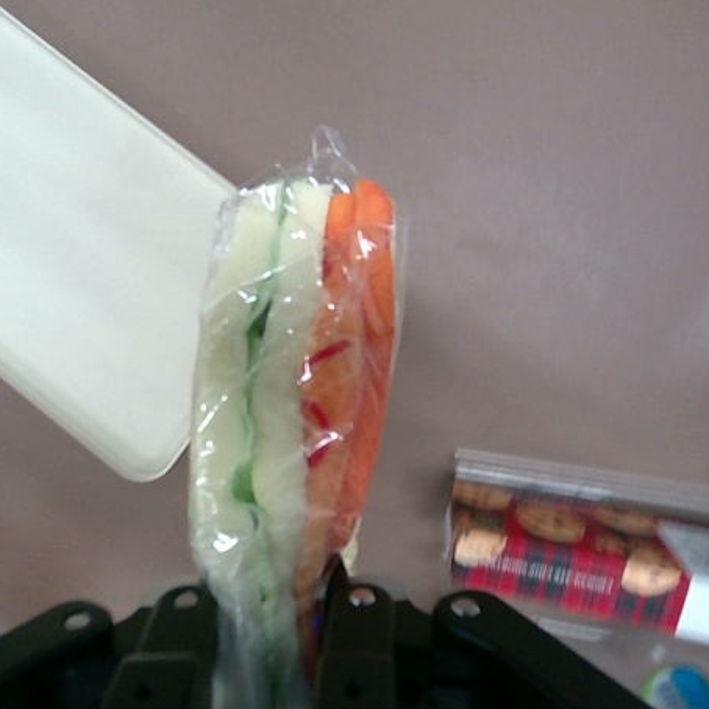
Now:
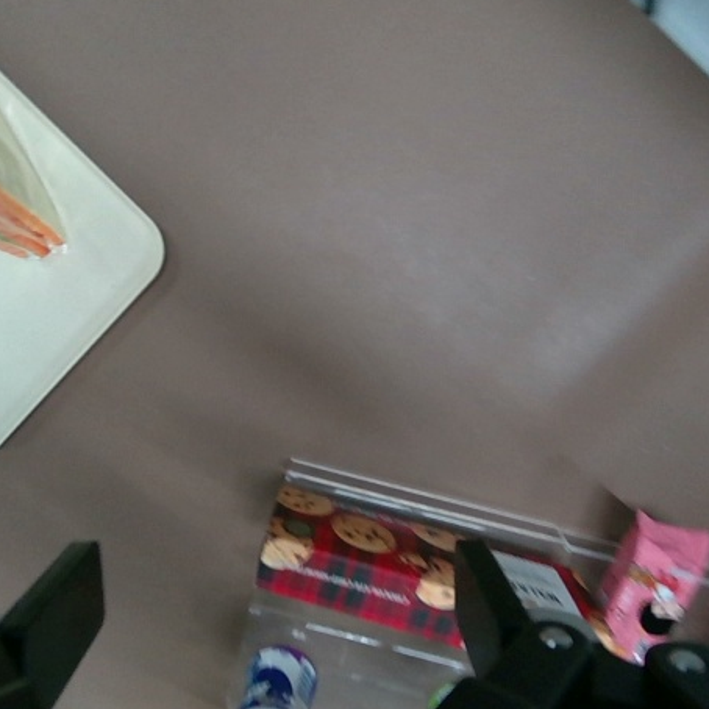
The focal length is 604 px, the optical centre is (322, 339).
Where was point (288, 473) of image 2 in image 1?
[457, 470]
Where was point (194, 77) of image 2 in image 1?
[315, 85]
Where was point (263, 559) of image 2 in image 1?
[455, 558]
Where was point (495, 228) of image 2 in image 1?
[648, 191]
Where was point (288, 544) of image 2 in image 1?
[479, 541]
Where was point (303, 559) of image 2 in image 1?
[497, 555]
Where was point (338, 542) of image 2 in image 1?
[527, 535]
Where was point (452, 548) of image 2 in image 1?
[643, 529]
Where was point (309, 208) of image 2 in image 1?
[447, 198]
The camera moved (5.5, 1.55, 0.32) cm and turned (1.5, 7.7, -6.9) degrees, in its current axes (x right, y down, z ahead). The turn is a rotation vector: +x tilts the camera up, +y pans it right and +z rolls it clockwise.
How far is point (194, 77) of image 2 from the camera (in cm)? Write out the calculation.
Match in image 1: (315, 85)
Lens distortion: small
Corrected for the turn = (315, 85) rotated by (-1.5, -7.7, 6.9) degrees = (264, 98)
Parallax in x = 264 - 194 = 70 px
Pixels from centre = 264 - 322 = -58 px
Depth = (focal length * move right - pixels from centre * move ahead) / parallax = (604 * 5.5 - (-58) * 0.32) / 70 = (3322 - (-18.56)) / 70 = 3340.56 / 70 = 47.7 cm
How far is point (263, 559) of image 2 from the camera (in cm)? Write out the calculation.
Match in image 1: (455, 558)
Lens distortion: small
Corrected for the turn = (455, 558) rotated by (-1.5, -7.7, 6.9) degrees = (345, 582)
Parallax in x = 345 - 263 = 82 px
Pixels from centre = 345 - 322 = 23 px
Depth = (focal length * move right - pixels from centre * move ahead) / parallax = (604 * 5.5 - 23 * 0.32) / 82 = (3322 - 7.36) / 82 = 3314.64 / 82 = 40.4 cm
